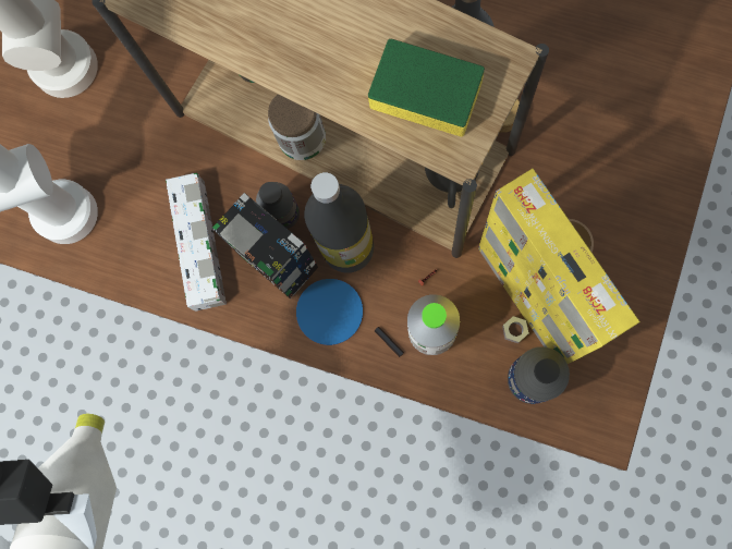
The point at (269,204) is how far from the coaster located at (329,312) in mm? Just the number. 179
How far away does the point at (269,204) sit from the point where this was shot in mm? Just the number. 1133
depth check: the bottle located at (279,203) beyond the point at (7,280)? no
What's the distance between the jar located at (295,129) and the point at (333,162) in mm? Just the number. 114
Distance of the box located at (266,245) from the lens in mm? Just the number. 1063
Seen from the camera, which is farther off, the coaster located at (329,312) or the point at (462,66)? coaster located at (329,312)
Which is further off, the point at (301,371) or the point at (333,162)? point at (301,371)
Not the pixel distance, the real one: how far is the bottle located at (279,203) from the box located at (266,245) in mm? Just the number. 100
